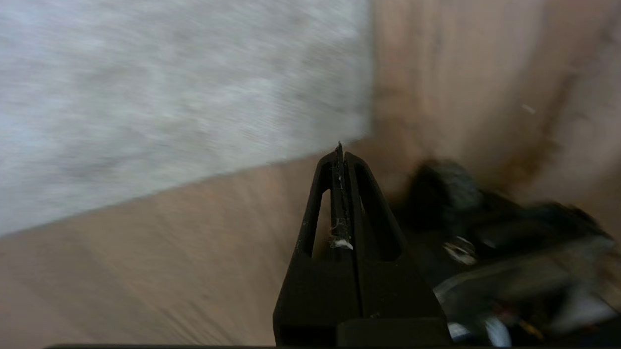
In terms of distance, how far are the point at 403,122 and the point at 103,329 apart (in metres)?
0.720

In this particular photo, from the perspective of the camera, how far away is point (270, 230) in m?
0.603

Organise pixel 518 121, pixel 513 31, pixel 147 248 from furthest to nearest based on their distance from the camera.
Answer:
pixel 518 121 > pixel 147 248 > pixel 513 31

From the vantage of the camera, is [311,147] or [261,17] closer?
[261,17]

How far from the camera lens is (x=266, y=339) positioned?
810 millimetres

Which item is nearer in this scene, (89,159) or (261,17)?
(261,17)

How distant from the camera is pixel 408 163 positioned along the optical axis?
1.950 ft

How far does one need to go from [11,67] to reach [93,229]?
252mm

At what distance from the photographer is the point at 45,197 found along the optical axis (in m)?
0.439

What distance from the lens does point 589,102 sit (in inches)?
24.83

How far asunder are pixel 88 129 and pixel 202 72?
0.160 meters

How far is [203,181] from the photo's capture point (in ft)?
1.633

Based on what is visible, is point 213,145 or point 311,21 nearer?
point 311,21

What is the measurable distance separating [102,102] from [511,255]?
533 mm

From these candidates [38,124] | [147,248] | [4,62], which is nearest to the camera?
[4,62]

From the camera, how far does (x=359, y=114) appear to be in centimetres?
49.0

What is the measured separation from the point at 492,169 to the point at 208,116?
578mm

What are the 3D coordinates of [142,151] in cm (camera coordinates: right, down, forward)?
(-22.7, -3.1, 43.5)

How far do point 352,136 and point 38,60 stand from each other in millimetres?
394

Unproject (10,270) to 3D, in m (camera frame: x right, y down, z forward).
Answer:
(-0.478, 0.153, 0.511)

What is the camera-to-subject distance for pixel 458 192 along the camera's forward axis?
499mm

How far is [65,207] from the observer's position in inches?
17.88

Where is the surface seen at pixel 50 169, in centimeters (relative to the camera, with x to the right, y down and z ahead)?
(-33.8, -0.6, 41.7)
